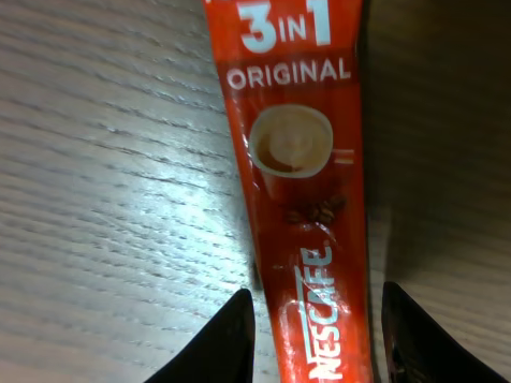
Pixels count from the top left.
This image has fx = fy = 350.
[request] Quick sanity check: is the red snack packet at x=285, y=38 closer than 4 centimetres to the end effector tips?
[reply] nope
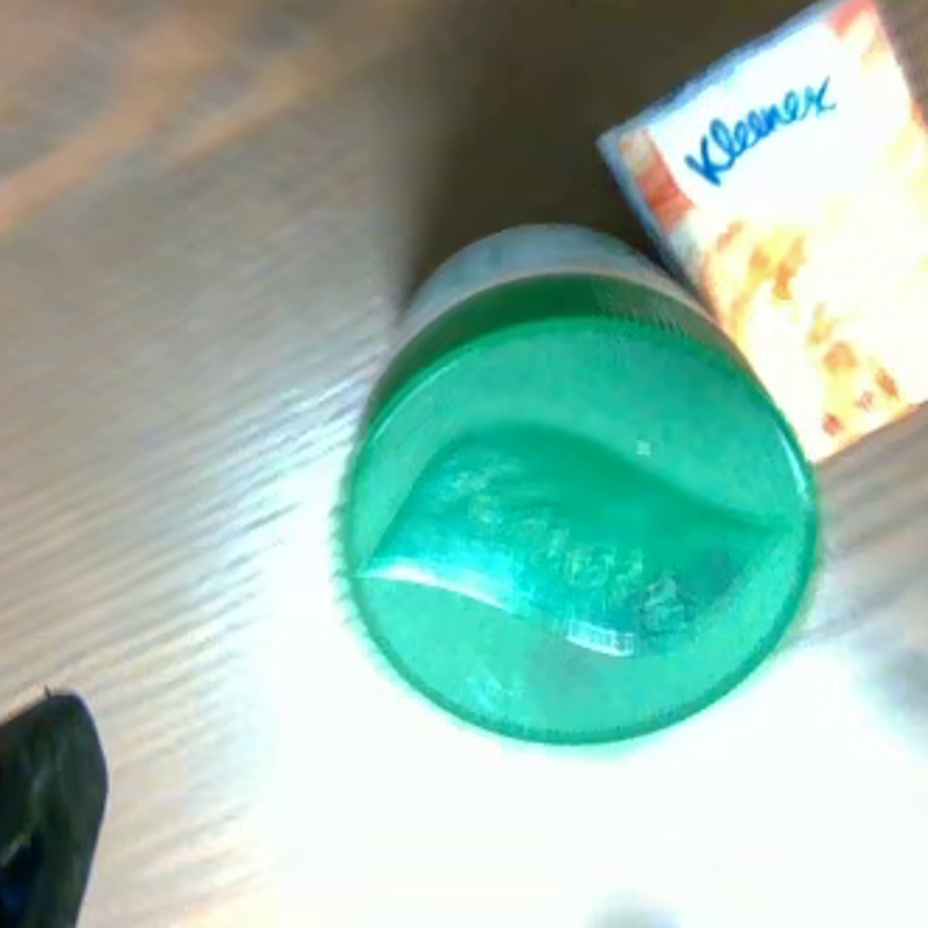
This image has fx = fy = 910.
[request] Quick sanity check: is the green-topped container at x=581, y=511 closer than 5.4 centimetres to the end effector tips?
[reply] yep
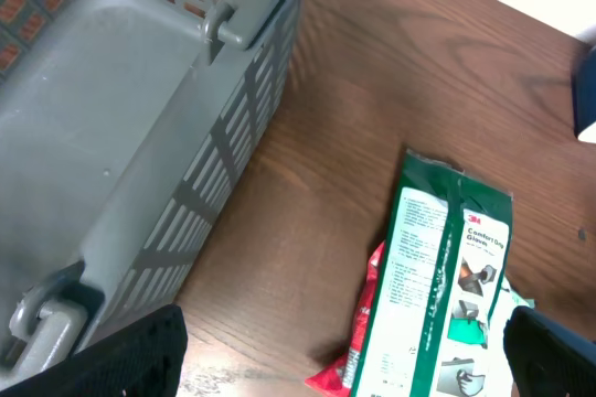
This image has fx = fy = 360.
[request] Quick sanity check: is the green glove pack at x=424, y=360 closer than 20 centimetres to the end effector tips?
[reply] nope
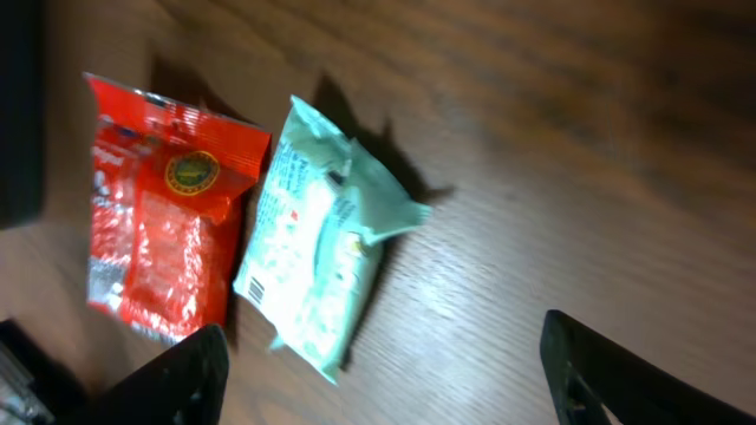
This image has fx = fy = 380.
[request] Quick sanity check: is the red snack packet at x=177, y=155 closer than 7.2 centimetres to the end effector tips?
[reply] nope
